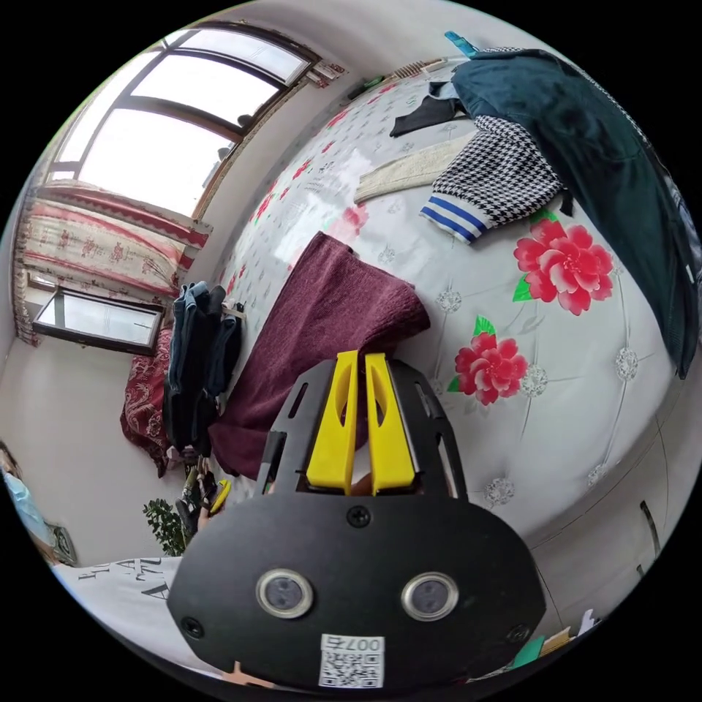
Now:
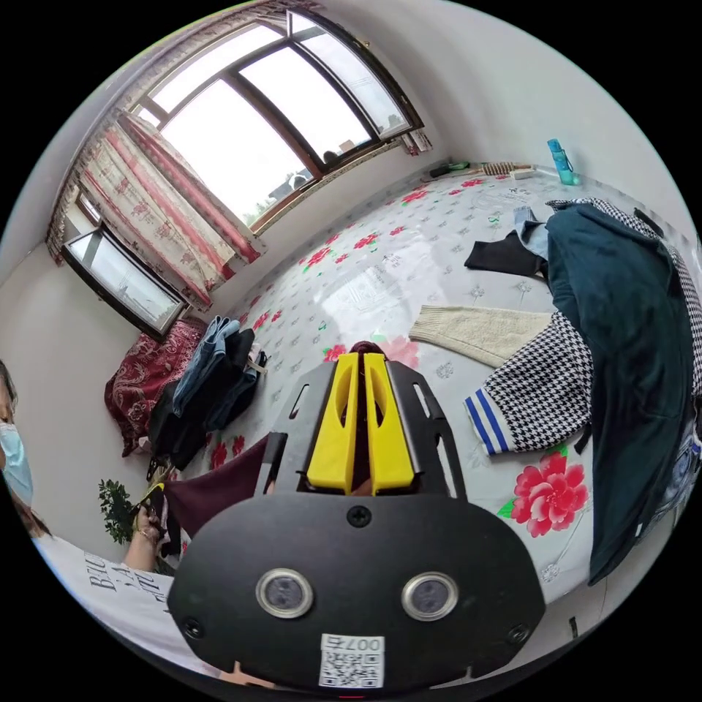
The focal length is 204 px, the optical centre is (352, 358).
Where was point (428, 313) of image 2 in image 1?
[366, 179]
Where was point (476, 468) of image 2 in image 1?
[460, 260]
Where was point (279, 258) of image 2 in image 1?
[230, 227]
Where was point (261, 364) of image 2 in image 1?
[238, 310]
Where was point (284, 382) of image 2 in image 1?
[261, 312]
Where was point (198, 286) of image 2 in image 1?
[165, 287]
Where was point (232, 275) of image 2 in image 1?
[191, 262]
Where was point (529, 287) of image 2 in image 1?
[454, 126]
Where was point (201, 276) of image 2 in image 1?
[165, 277]
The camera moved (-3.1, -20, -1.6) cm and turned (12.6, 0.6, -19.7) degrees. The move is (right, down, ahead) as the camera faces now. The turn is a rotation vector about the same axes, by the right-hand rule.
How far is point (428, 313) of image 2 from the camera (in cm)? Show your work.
In image 1: (366, 179)
Lens distortion: too large to triangulate
Depth ≈ 49.9 cm
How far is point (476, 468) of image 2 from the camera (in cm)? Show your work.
In image 1: (460, 260)
Lens distortion: too large to triangulate
Depth ≈ 27.6 cm
